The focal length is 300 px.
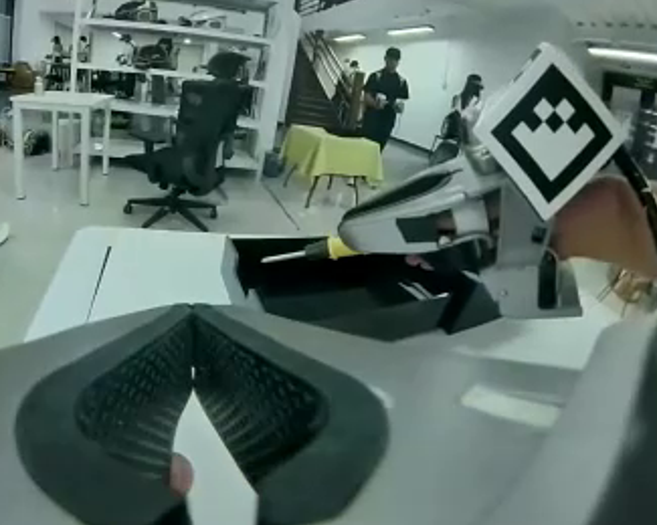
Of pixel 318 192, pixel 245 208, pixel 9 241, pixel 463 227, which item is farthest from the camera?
pixel 318 192

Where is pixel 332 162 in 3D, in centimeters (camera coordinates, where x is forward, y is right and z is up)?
(257.1, 6.5, 82.1)

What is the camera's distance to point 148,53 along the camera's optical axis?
6.515ft

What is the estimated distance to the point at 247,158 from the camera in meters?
3.171

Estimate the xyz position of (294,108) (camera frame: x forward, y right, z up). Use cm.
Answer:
(510.4, -46.9, 273.4)

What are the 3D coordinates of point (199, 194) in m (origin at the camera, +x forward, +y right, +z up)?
(1.651, -0.736, 0.375)

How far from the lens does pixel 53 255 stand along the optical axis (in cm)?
119.1

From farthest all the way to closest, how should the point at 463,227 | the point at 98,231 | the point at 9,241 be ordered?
1. the point at 9,241
2. the point at 98,231
3. the point at 463,227

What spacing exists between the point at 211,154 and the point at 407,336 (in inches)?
61.51

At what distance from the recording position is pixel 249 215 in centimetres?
235.1

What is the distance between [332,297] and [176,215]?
6.306 ft

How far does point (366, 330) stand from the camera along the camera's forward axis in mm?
305

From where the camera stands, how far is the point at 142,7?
1.667 meters

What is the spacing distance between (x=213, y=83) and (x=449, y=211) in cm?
155.0

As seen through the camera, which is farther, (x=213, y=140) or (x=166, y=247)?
(x=213, y=140)

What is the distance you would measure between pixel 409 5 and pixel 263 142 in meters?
3.924

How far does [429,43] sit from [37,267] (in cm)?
640.0

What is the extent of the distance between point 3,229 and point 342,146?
2.586 metres

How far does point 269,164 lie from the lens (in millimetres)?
3243

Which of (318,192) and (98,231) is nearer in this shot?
(98,231)

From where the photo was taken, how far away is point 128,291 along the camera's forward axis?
0.265m

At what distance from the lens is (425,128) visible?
5532 mm
